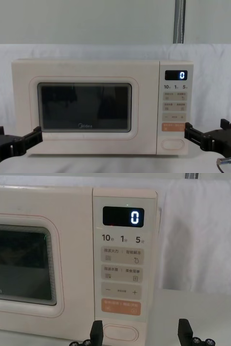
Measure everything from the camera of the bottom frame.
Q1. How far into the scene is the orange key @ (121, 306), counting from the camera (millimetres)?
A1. approx. 275mm

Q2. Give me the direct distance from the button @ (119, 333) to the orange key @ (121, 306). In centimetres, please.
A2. approx. 4.7cm

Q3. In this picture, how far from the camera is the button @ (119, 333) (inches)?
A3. approx. 11.4in

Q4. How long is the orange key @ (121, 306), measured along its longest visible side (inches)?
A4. approx. 2.3in

